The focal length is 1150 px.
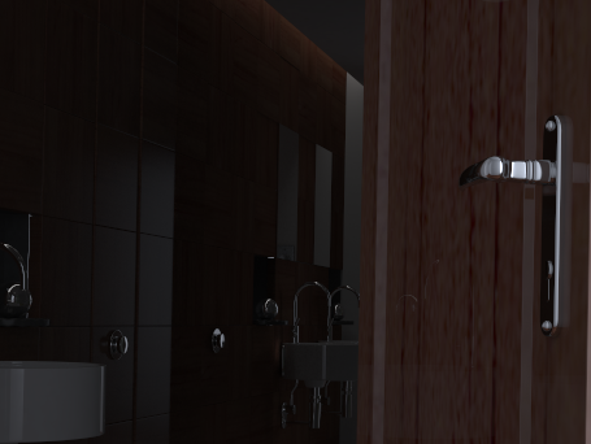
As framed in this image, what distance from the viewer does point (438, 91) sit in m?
1.03

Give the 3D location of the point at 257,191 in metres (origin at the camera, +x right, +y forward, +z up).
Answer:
(-0.13, 4.21, 0.11)

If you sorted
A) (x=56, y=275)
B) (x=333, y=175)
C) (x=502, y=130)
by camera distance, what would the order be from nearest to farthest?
(x=502, y=130) → (x=56, y=275) → (x=333, y=175)

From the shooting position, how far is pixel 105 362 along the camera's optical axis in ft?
12.4

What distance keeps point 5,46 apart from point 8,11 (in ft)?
0.32

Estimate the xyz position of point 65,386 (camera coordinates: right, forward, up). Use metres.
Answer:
(-0.53, 2.70, -0.38)

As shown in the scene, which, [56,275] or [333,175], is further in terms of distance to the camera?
[333,175]

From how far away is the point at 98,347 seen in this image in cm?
371

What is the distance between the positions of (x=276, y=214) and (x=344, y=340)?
519 mm

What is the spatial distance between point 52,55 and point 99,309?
800 mm

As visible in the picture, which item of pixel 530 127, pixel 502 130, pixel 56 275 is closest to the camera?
pixel 530 127

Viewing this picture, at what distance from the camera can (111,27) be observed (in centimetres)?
384

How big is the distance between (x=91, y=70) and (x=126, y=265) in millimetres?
650

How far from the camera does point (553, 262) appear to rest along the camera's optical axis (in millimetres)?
697

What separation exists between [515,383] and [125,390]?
3224mm

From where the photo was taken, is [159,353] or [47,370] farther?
[159,353]

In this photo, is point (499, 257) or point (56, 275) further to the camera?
point (56, 275)

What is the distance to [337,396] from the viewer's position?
4.06 metres

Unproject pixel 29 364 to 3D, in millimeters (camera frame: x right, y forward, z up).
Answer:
(-682, 3049, -369)

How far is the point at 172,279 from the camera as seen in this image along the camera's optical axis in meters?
4.27

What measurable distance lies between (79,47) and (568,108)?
3.09 meters

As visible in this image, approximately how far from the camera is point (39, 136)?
134 inches

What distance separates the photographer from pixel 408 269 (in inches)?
43.7
